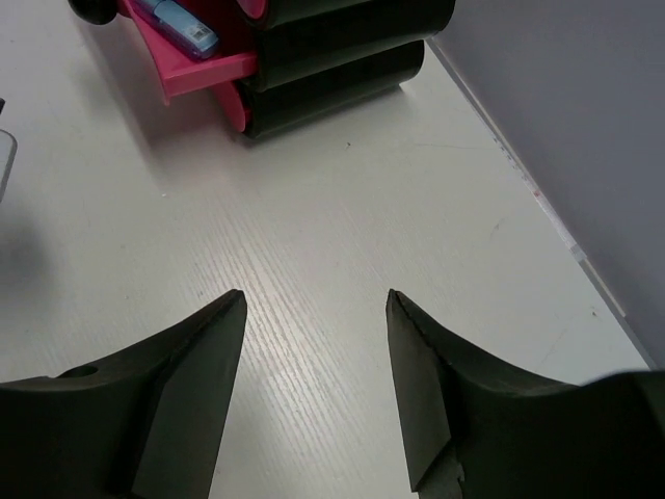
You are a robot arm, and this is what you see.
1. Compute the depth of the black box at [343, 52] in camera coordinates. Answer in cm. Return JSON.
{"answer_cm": 31.8}
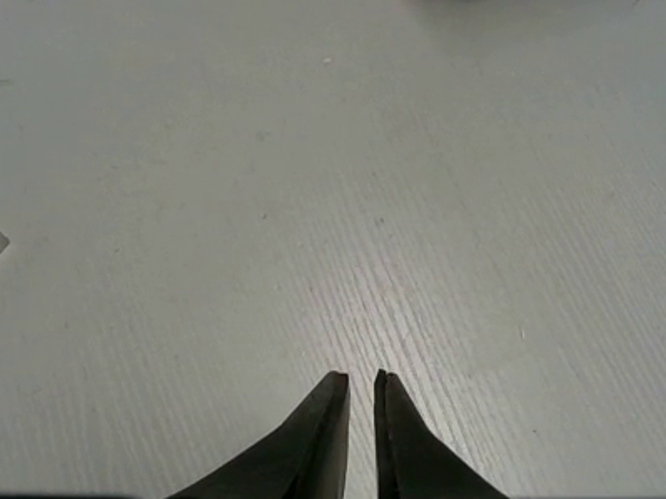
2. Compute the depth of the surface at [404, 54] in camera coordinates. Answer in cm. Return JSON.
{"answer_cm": 34.3}
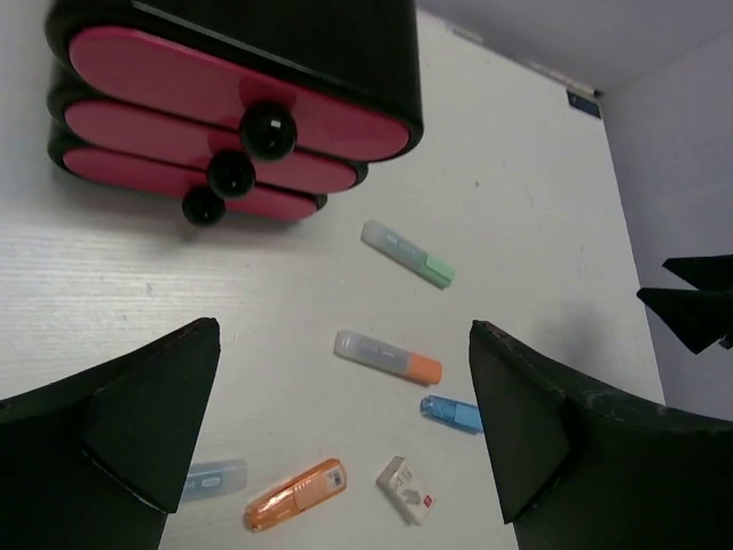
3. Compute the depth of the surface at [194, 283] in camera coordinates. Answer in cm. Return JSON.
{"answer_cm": 35.0}
